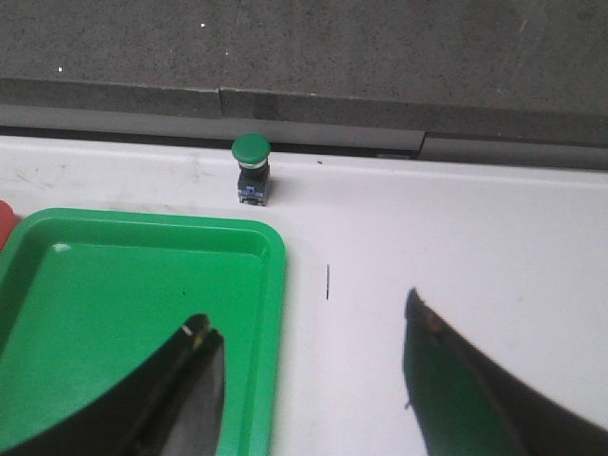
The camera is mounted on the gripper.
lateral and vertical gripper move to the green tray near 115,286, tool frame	left by 7.2 in and down by 5.8 in
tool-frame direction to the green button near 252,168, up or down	down
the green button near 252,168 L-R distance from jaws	left by 2.1 in
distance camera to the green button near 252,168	18.3 in
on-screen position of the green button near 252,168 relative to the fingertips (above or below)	above
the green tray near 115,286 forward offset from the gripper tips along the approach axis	11.7 in
